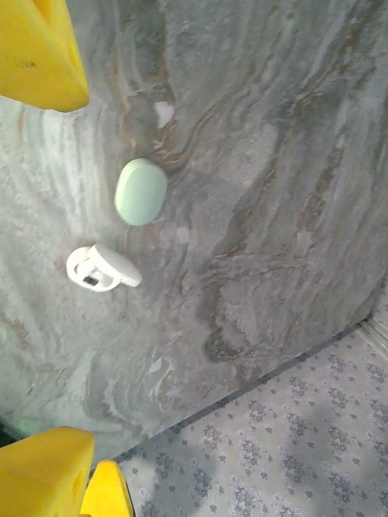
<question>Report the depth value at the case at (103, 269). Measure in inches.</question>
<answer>Roughly 11.0 inches from the viewpoint.</answer>
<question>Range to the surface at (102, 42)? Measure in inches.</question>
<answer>The depth is 8.9 inches.</answer>
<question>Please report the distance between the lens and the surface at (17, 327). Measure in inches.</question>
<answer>The surface at (17, 327) sits about 13.2 inches away.</answer>
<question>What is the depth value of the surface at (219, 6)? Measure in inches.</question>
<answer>I'd estimate 9.6 inches.</answer>
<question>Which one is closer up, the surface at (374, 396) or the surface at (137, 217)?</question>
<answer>It's the surface at (137, 217).</answer>
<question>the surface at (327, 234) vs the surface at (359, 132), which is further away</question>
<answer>the surface at (327, 234)</answer>
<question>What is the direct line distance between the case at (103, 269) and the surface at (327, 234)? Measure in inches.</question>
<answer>Roughly 14.0 inches in a straight line.</answer>
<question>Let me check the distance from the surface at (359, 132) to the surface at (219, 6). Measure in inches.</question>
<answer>I get 9.4 inches.</answer>
